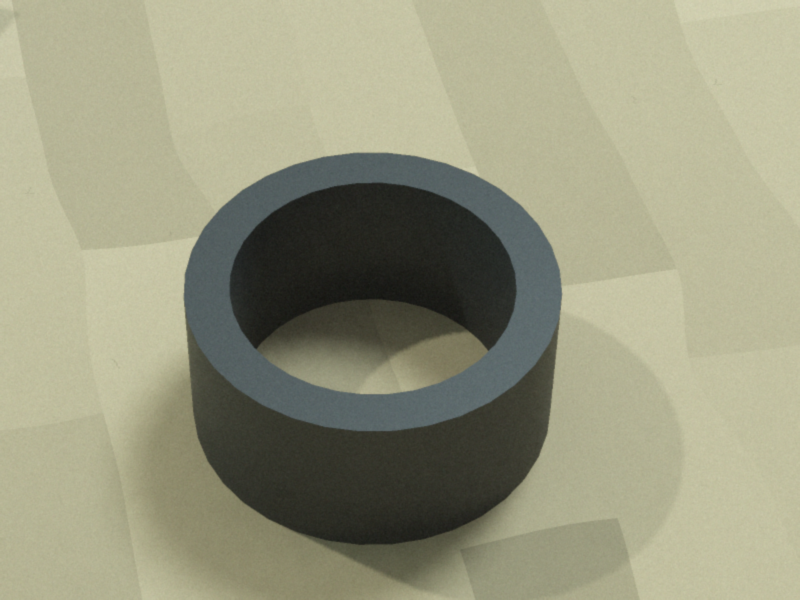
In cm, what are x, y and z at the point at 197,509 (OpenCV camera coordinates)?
(-5.4, 5.6, 59.9)

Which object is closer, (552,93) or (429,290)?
(429,290)

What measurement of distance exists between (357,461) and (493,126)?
171 mm

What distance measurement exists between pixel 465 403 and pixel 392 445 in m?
0.021

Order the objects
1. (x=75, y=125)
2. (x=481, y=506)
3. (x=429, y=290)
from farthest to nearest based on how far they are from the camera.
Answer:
(x=75, y=125) → (x=429, y=290) → (x=481, y=506)

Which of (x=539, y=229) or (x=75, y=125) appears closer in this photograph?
(x=539, y=229)

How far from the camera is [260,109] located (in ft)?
2.311

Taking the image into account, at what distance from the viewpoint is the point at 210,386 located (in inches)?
22.80

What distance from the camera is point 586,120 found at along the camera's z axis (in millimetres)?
703

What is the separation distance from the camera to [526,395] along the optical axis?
577 millimetres

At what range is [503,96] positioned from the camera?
710 mm

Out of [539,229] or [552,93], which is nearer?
[539,229]

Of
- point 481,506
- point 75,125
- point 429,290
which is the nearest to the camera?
point 481,506

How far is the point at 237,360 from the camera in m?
0.571

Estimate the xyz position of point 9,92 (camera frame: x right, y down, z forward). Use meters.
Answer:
(-0.124, -0.066, 0.708)

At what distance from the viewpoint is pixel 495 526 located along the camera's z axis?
0.596m

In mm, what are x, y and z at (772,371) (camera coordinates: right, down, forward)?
(106, 20, 635)

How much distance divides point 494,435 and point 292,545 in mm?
63

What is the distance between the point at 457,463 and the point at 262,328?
88 millimetres

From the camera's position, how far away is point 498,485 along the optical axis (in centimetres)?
59.5

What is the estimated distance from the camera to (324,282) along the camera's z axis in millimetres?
641

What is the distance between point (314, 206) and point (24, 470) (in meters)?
0.107
